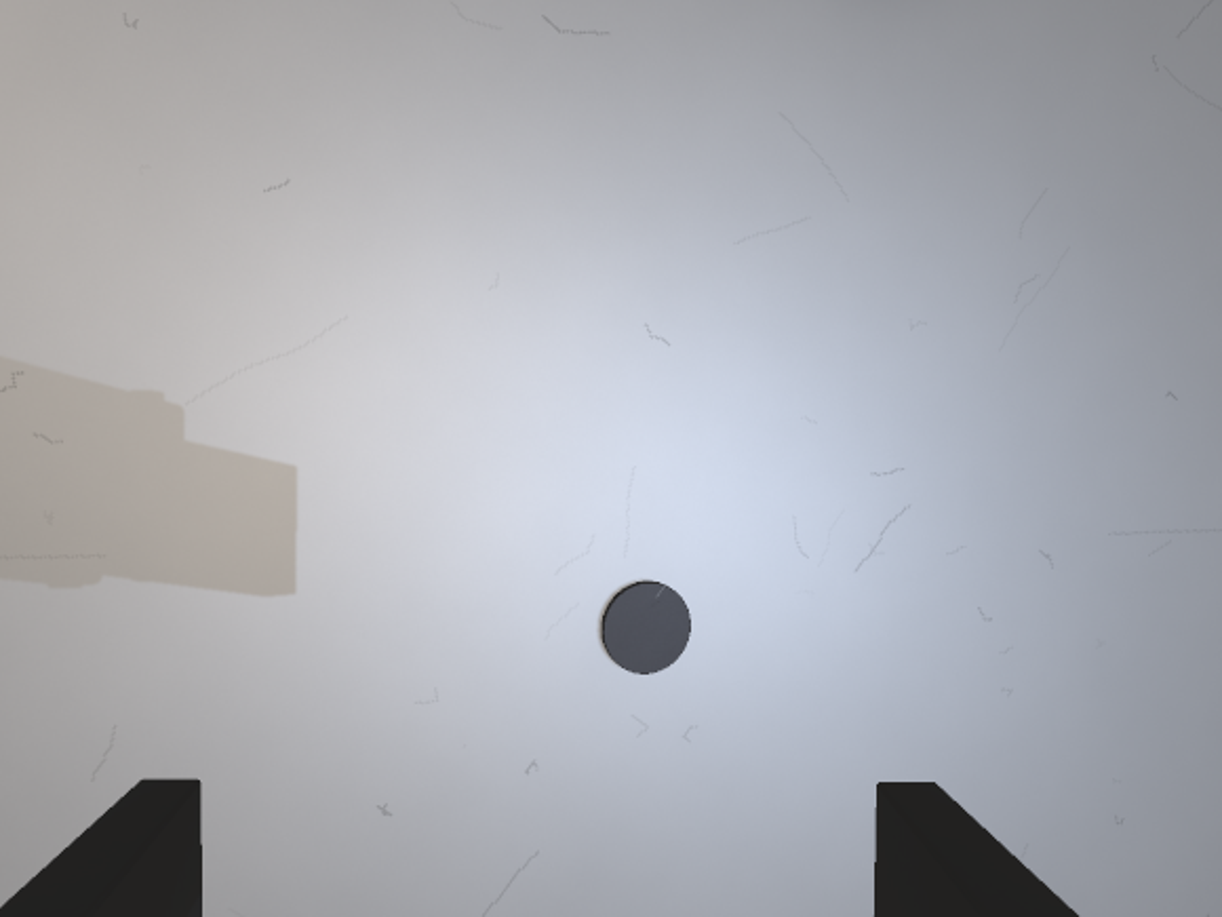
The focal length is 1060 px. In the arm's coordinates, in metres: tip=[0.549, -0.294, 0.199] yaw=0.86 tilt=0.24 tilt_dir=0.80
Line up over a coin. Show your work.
Coin: at (645, 627)
Spot straight below the gripper: (406, 612)
Offset right in the picture ≈ 0.057 m
Offset up in the picture ≈ -0.006 m
Picture right, in the arm's axes = (cos(yaw), sin(yaw)) = (cos(0.86), sin(0.86)) = (0.652, 0.758)
Picture up, in the arm's axes = (-sin(yaw), cos(yaw)) = (-0.758, 0.652)
Move = offset right · picture right + offset up · picture up = 0.057 · (0.652, 0.758) + (-0.006) · (-0.758, 0.652) = (0.042, 0.039) m
Goal = tip + move = (0.549, -0.294) + (0.042, 0.039) = (0.591, -0.255) m
Length of the move = √(0.042² + 0.039²) = 0.057 m
Already lined up (within 0.02 m)? 0.057 ≥ 0.02, so no
